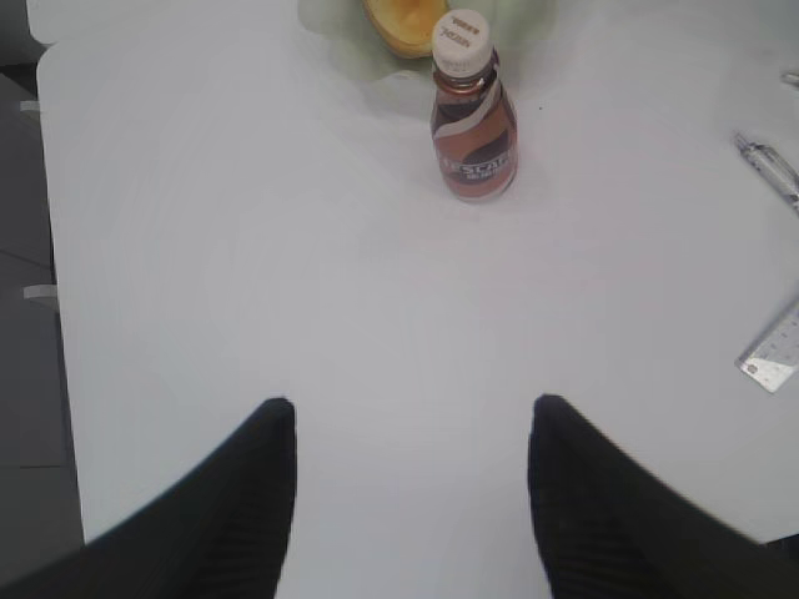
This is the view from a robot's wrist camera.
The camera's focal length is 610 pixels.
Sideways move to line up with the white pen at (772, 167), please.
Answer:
From here, 255 mm to the right.
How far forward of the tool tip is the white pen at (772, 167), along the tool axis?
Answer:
It's 333 mm.
